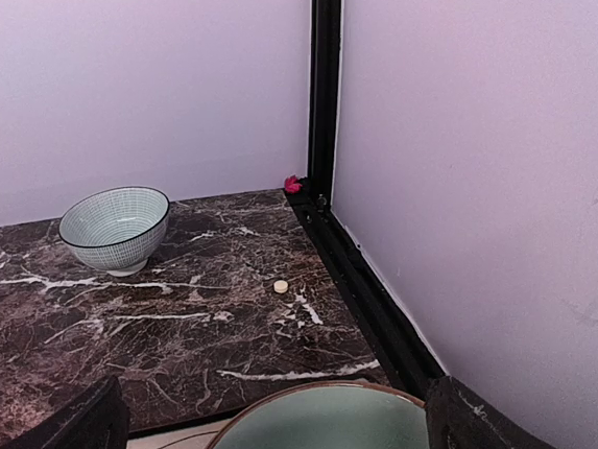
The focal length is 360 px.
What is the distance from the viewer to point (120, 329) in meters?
0.264

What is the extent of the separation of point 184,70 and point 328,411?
1.325 feet

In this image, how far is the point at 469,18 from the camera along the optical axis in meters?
0.212

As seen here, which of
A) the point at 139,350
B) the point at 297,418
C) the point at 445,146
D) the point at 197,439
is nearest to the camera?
the point at 297,418

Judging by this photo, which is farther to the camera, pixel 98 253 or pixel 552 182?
pixel 98 253

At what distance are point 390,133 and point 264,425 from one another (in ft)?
0.973

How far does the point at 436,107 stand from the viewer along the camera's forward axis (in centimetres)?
27.5

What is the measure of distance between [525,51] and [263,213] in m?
0.332

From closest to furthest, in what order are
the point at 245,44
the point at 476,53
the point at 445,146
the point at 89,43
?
the point at 476,53 → the point at 445,146 → the point at 89,43 → the point at 245,44

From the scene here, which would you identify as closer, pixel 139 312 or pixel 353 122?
pixel 139 312

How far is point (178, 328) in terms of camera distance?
272mm

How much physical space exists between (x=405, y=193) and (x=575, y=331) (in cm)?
21.1

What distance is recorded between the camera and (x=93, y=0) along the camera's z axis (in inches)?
12.33

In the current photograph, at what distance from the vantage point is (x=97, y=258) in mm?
271

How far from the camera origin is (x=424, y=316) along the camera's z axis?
0.331m

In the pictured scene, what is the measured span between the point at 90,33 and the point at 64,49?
38mm

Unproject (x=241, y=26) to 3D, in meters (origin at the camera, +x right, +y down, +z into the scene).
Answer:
(-0.069, -0.246, 0.395)

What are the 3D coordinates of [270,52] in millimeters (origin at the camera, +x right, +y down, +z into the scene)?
(-34, -222, 425)

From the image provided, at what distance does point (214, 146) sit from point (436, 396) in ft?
1.413

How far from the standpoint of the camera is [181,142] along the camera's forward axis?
44.6 centimetres

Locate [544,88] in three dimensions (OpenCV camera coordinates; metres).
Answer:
(0.148, -0.080, 0.170)

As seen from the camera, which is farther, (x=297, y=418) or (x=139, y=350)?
(x=139, y=350)

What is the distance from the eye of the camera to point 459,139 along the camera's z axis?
10.06 inches
